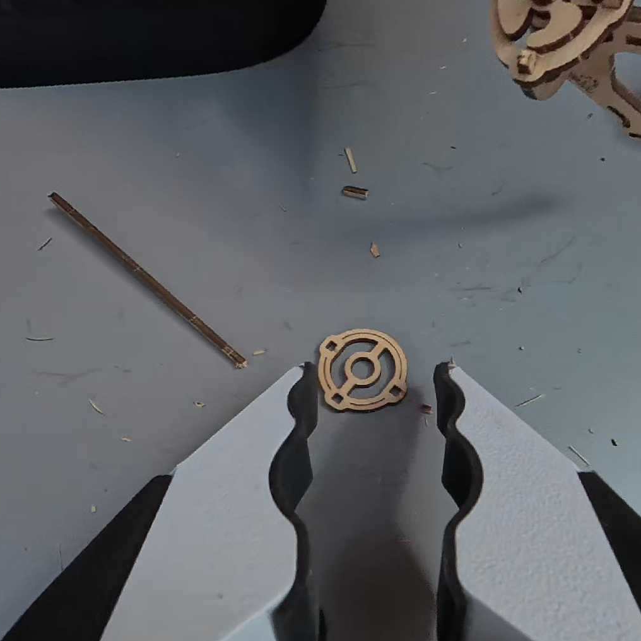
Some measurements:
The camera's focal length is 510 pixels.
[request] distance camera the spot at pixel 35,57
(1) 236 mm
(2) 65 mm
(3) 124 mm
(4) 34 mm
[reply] (1) 236 mm
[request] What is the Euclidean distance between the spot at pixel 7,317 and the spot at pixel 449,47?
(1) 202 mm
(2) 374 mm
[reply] (1) 202 mm
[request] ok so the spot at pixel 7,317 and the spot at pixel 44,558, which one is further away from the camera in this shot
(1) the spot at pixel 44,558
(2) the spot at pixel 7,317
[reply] (2) the spot at pixel 7,317
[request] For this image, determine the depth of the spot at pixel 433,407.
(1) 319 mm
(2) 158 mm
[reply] (2) 158 mm
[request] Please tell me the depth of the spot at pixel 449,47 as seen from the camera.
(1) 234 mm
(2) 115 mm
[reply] (1) 234 mm
